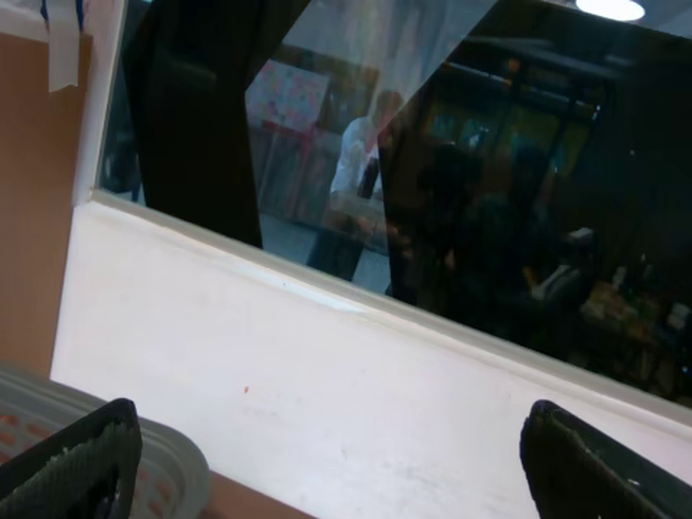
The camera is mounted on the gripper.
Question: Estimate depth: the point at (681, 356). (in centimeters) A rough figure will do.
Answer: From where the picture was taken, the point at (681, 356) is about 64 cm away.

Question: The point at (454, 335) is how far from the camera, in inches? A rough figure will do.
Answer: The point at (454, 335) appears at a camera distance of 26 in.

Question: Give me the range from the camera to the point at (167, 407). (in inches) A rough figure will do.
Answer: The point at (167, 407) appears at a camera distance of 30 in.

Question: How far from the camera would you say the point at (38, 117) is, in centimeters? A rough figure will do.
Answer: Looking through the camera, the point at (38, 117) is about 59 cm away.

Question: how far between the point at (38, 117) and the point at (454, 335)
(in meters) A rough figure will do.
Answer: The direct distance between the point at (38, 117) and the point at (454, 335) works out to 0.63 m.

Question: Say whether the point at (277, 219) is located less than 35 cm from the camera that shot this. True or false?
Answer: False

